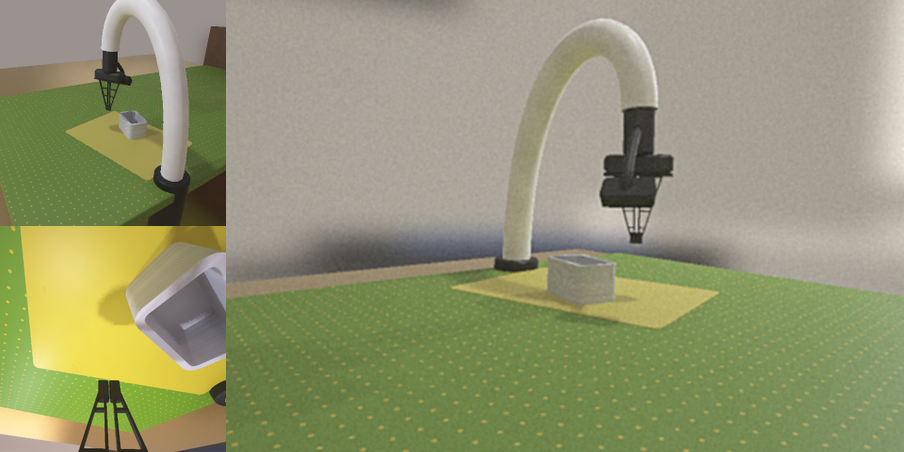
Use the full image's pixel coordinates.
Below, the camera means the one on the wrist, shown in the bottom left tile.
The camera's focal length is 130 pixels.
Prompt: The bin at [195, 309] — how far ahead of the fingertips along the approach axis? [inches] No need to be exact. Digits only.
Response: 3

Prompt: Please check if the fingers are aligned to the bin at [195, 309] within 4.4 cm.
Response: nope

